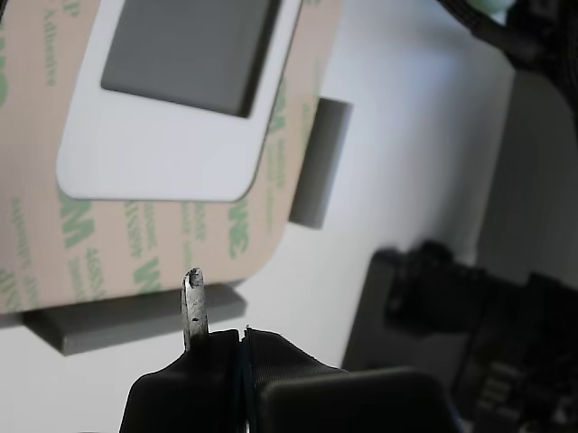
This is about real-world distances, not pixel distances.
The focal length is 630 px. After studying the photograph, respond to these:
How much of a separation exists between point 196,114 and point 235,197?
4.1 centimetres

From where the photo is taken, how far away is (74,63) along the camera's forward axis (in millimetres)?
147

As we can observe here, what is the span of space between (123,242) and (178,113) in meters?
0.044

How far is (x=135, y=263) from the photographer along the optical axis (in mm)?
191

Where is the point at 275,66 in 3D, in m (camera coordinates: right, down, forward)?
(-0.009, -0.063, 0.231)

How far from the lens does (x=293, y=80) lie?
241mm

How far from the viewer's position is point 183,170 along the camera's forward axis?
0.658 ft

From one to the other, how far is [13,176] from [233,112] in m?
0.097

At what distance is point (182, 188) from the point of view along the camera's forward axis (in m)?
0.202

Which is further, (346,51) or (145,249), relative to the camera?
(346,51)

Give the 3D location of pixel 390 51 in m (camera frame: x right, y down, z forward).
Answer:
(0.051, -0.101, 0.335)

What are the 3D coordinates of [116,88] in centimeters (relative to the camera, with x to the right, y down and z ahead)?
(-5.2, -4.1, 16.7)

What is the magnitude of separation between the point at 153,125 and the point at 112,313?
5.8cm

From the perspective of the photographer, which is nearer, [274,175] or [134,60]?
[134,60]

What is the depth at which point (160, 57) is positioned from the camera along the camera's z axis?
0.180 meters

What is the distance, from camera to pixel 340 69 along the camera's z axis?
0.289 meters

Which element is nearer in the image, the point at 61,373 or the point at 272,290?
the point at 61,373

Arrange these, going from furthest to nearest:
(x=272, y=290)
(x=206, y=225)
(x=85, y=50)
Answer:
(x=272, y=290), (x=206, y=225), (x=85, y=50)

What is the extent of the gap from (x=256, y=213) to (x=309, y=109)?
0.049 metres

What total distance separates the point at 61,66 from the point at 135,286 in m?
0.078

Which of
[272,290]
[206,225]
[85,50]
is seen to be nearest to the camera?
[85,50]

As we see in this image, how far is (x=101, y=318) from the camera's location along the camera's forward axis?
0.172m

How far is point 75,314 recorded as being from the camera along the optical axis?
0.166 m
